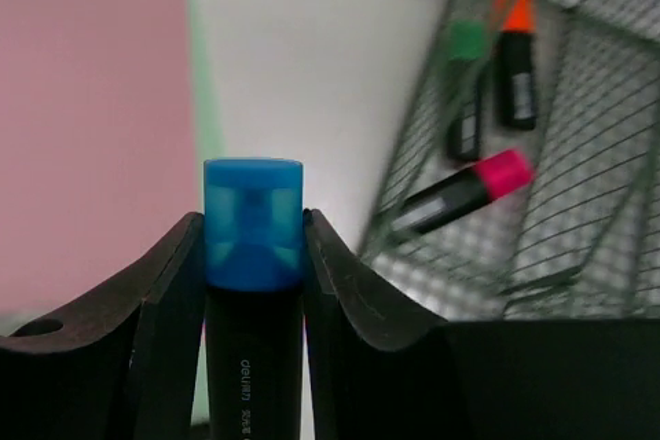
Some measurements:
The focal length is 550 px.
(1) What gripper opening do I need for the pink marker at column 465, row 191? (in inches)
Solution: Around 1.0 in.
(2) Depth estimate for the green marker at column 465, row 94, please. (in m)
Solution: Around 0.368 m.
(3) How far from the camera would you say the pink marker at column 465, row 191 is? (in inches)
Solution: Around 13.5 in.
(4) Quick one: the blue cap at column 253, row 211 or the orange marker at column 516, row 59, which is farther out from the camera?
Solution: The orange marker.
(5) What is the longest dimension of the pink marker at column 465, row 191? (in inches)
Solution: Around 4.0 in.
